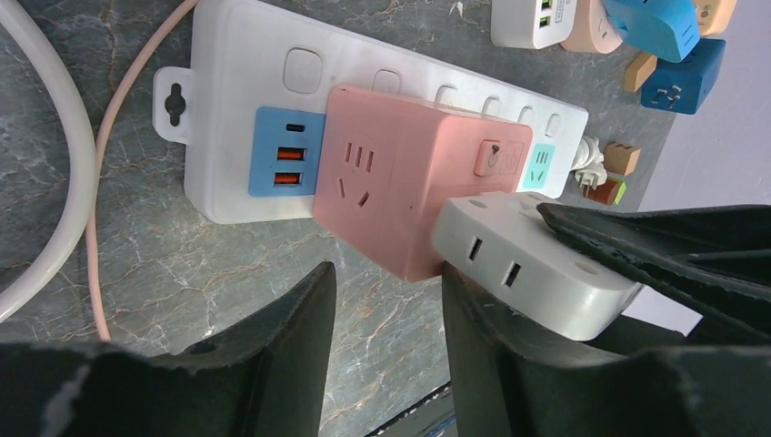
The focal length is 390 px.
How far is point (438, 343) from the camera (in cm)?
36.2
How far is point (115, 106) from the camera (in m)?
0.132
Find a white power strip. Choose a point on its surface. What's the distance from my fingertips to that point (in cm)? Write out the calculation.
Where the fingertips would meet: at (386, 269), depth ~ 14.9 cm
White power strip: at (494, 236), depth ~ 11.2 cm
Ahead = object depth - fingertip depth = 11.2 - 14.9 = -3.7 cm
Right of the fingertips ~ 3.1 cm
Down from the fingertips ~ -1.4 cm
Straight-line distance = sqrt(ahead**2 + right**2 + down**2) = sqrt((-3.7)**2 + 3.1**2 + (-1.4)**2) = 5.0 cm
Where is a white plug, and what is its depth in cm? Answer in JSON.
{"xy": [531, 25], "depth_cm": 23.0}
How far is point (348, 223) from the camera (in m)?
0.152
